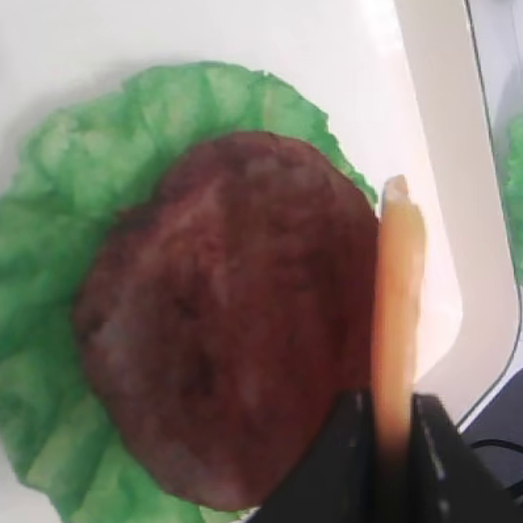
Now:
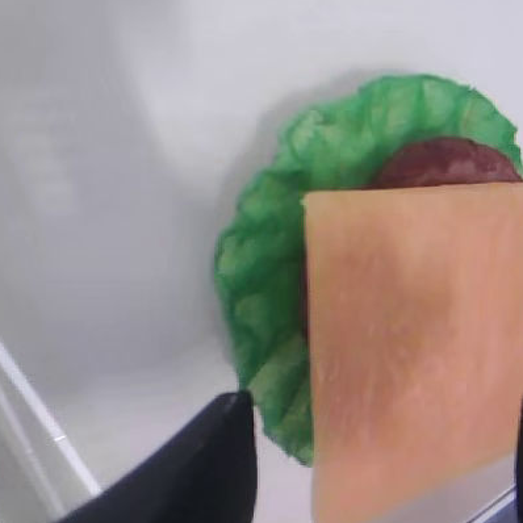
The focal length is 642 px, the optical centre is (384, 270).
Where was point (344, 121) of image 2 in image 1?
[108, 125]
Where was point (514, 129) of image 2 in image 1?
[325, 116]
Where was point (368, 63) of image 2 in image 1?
[140, 52]
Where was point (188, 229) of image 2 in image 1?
out of view
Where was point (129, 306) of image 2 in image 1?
out of view
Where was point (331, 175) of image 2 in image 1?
[103, 191]
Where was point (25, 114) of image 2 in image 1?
out of view
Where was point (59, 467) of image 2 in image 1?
out of view
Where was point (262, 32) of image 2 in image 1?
out of view
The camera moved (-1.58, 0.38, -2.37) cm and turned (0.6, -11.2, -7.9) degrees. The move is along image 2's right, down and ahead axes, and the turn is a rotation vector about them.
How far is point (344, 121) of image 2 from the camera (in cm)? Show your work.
In image 1: (108, 125)
Lens distortion: small
With the camera's turn undone = (108, 125) rotated by (-0.6, 11.2, 7.9) degrees = (267, 114)
Disparity in x = 267 - 344 = -77 px
Pixels from centre = 267 - 384 = -117 px
Depth = (focal length * move right - pixels from centre * move ahead) / disparity = (642 * (-1.58) - (-117) * (-2.37)) / (-77) = (-1014.36 - 277.29) / (-77) = -1291.65 / (-77) = 16.8 cm
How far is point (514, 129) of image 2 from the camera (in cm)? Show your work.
In image 1: (325, 116)
Lens distortion: small
With the camera's turn undone = (325, 116) rotated by (-0.6, 11.2, 7.9) degrees = (472, 124)
Disparity in x = 472 - 514 = -42 px
Pixels from centre = 472 - 384 = 88 px
Depth = (focal length * move right - pixels from centre * move ahead) / disparity = (642 * (-1.58) - 88 * (-2.37)) / (-42) = (-1014.36 - (-208.56)) / (-42) = -805.8 / (-42) = 19.2 cm
